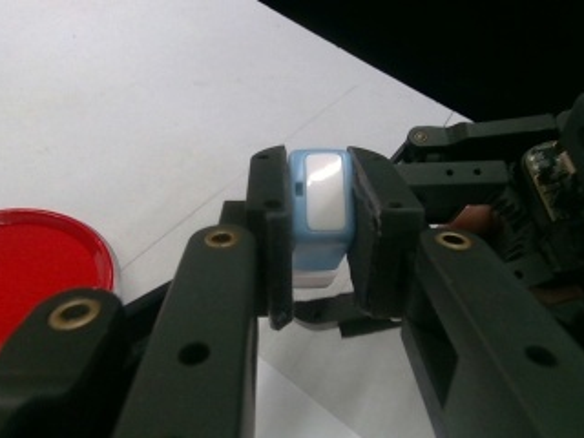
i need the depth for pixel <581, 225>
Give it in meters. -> The camera is 0.128 m from pixel <581, 225>.
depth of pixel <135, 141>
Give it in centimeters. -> Roughly 24.6 cm from the viewpoint.
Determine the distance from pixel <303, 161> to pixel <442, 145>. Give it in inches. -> Looks like 3.1 in.
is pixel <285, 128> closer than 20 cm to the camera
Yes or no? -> no
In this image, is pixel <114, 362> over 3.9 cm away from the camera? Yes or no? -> yes
